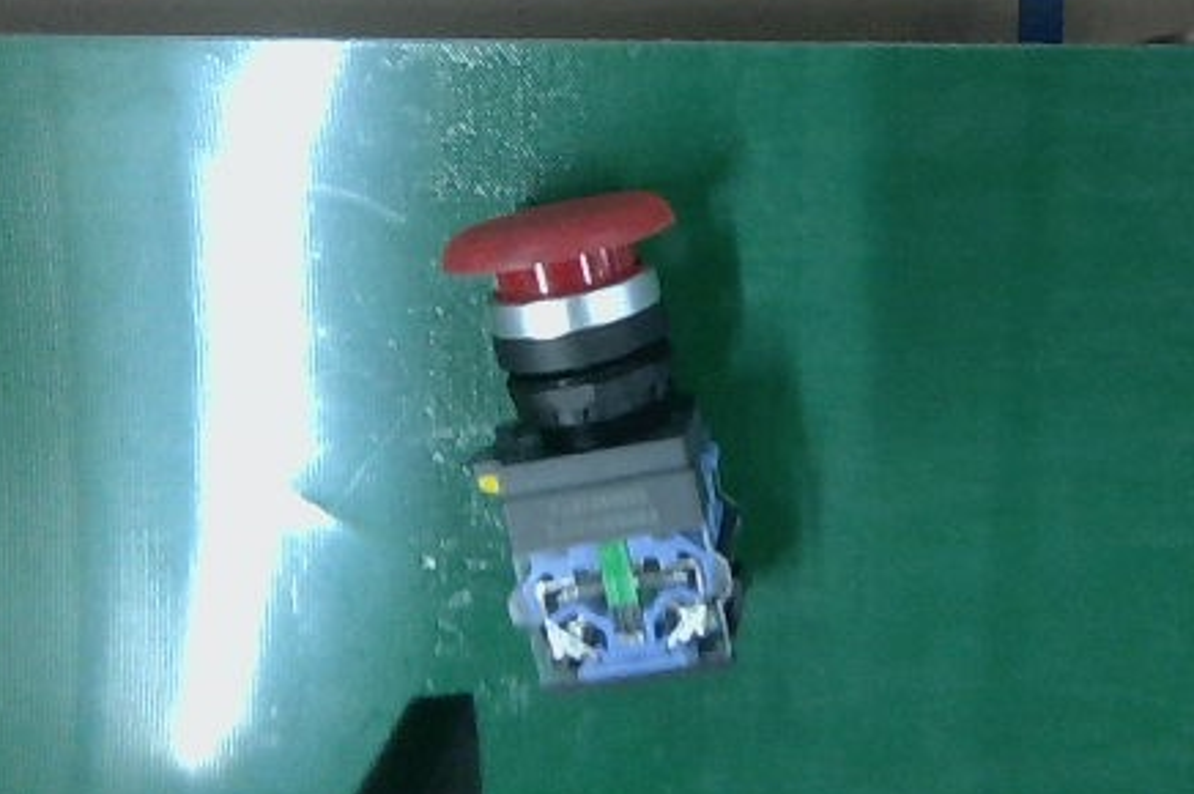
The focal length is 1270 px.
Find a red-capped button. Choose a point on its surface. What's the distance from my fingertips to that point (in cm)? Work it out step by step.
Where the fingertips would meet: at (857, 721), depth ≈ 16.0 cm
Red-capped button: at (573, 247), depth ≈ 21.2 cm
Ahead = object depth − fingertip depth = 21.2 − 16.0 = 5.2 cm
Right of the fingertips ≈ -4.3 cm
Down from the fingertips ≈ -6.0 cm
Total distance = √(ahead² + right² + down²) = √(5.2² + (-4.3)² + (-6.0)²) = 9.0 cm
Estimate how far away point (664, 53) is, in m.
0.228
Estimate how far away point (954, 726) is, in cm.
23.7
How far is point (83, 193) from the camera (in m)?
0.237
